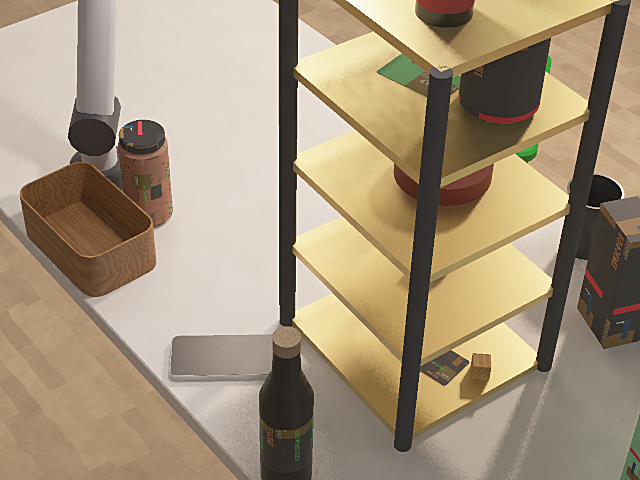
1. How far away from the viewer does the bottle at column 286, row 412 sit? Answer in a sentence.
From the lens, the bottle at column 286, row 412 is about 132cm away.
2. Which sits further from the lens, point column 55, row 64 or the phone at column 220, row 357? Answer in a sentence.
Of the phone at column 220, row 357 and point column 55, row 64, the more remote from the camera is point column 55, row 64.
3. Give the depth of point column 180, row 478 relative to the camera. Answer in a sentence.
Looking through the camera, point column 180, row 478 is about 256cm away.
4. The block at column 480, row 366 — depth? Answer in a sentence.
The camera is separated from the block at column 480, row 366 by 152cm.
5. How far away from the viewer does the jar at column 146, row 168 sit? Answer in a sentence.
The jar at column 146, row 168 is at a depth of 168cm.
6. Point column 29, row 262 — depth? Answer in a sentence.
Judging by eye, point column 29, row 262 is 303cm from the camera.
